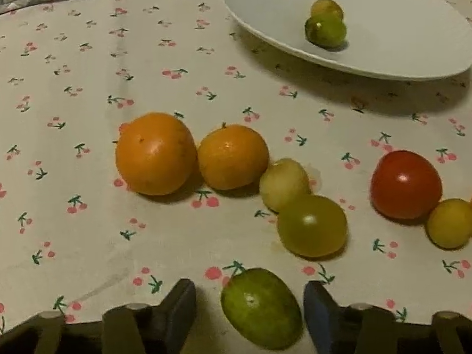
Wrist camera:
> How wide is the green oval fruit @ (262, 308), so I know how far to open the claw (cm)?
3.7 cm.
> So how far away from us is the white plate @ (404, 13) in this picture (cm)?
32.0 cm.
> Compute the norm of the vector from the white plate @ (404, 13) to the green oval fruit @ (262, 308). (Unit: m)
0.307 m.
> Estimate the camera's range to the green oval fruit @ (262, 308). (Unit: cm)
14.6 cm.
